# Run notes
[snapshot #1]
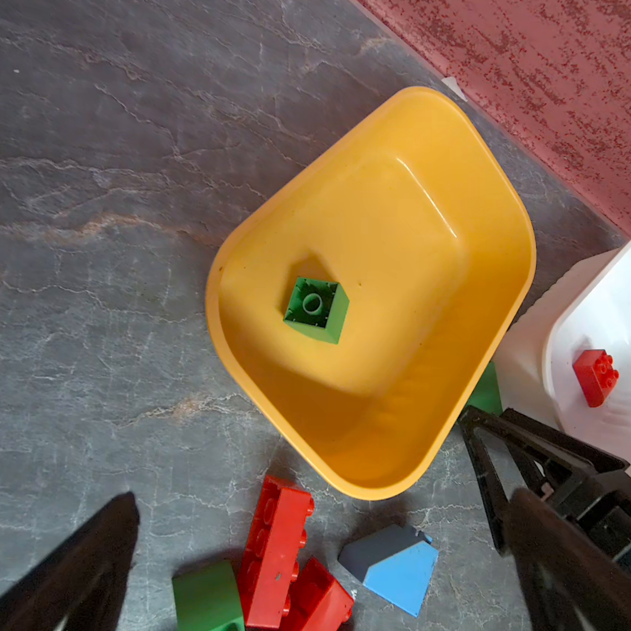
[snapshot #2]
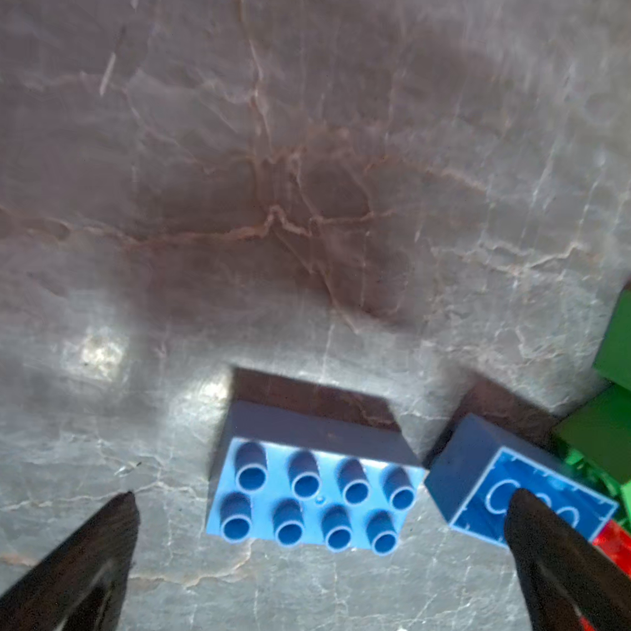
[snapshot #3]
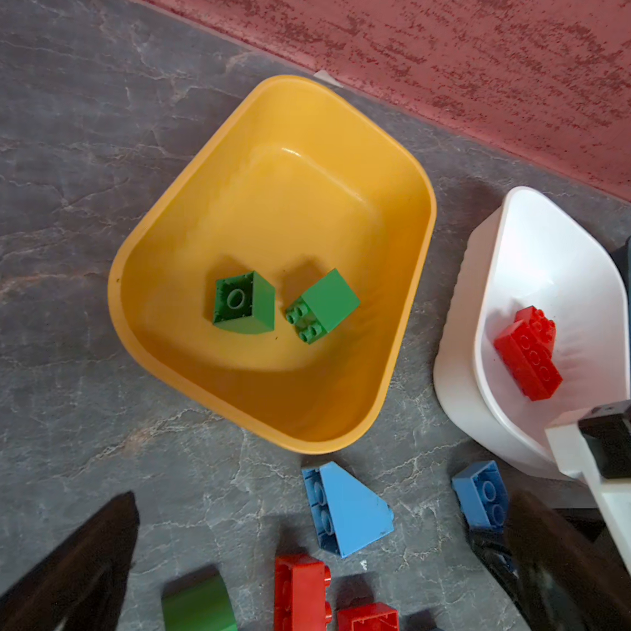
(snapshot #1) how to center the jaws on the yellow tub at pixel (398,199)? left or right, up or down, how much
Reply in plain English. You'd go 6.9 centimetres right and 1.5 centimetres up.
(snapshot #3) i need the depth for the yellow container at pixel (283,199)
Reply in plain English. Roughly 32.1 centimetres from the viewpoint.
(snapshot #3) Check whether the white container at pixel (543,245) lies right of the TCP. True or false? True
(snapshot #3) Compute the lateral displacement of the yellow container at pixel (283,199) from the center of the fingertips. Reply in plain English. That's 2.9 centimetres left.
